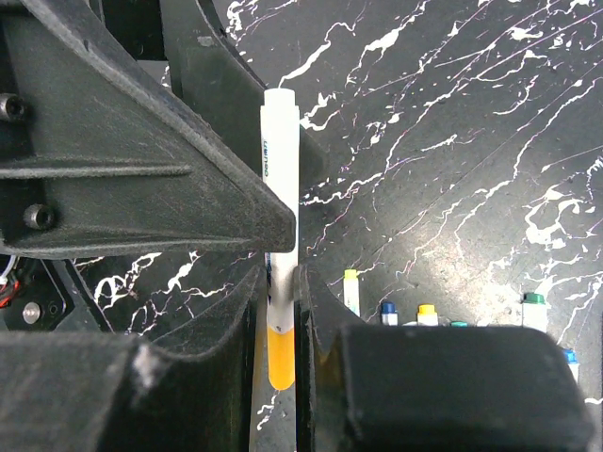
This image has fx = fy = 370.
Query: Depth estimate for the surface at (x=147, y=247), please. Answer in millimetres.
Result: 106 millimetres
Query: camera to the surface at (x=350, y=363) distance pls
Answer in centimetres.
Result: 3.3 centimetres
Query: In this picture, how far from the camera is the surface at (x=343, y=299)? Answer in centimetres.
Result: 27.8 centimetres
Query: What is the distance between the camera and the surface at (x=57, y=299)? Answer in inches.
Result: 13.6 inches
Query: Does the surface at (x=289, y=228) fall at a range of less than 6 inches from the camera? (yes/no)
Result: yes
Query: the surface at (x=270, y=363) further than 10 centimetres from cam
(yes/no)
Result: yes
